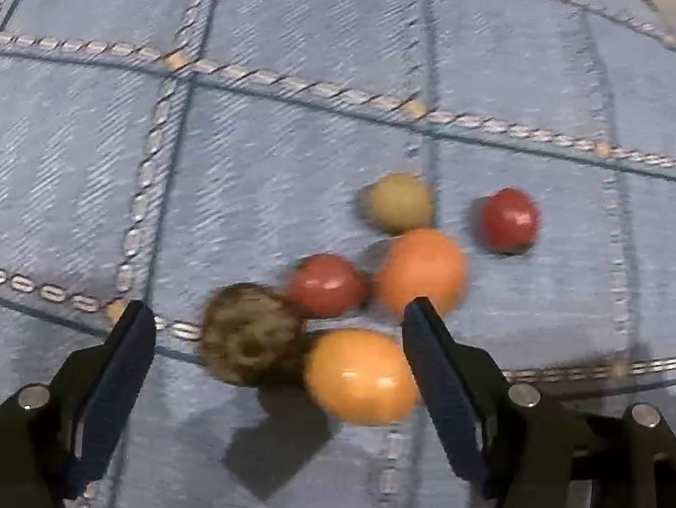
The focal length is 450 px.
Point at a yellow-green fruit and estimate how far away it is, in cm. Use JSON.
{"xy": [398, 202], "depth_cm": 18.8}
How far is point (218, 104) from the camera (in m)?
0.22
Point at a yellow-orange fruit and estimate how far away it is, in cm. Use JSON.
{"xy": [360, 376], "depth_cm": 15.0}
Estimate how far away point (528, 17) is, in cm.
25.5
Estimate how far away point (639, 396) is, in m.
0.17
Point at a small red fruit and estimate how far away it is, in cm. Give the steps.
Position in the image: (327, 285)
Endpoints: (300, 262), (351, 311)
Apparent size = sqrt((351 - 300)^2 + (311 - 262)^2) = 71 px
Actual size: about 2.9 cm
Depth = focal length * actual size / apparent size = 450 * 2.9 / 71 = 18.4 cm
